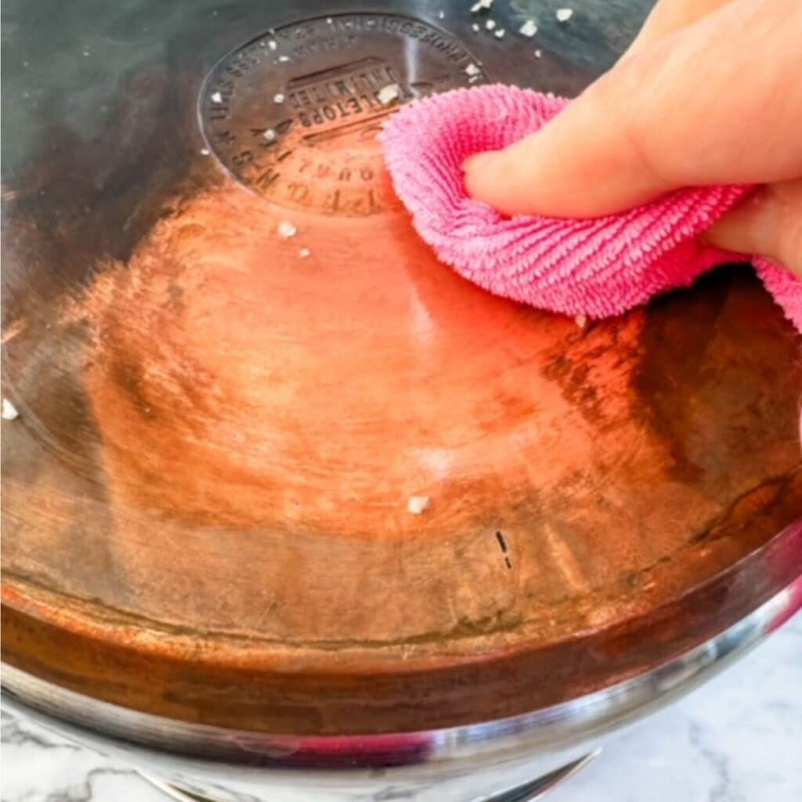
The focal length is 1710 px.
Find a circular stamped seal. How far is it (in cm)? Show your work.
Position in the image: (326, 106)
Edge pixels: (218, 157), (458, 41)
Size in pixels = √((458 - 218)² + (157 - 41)²) = 267 px
True size ≈ 5.7 cm
Distance from the camera = focal length · true size / size in pixels = 1710 · 5.7 / 267 = 36.5 cm
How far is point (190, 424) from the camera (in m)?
0.31
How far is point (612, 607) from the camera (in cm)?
29.5
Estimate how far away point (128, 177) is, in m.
0.35
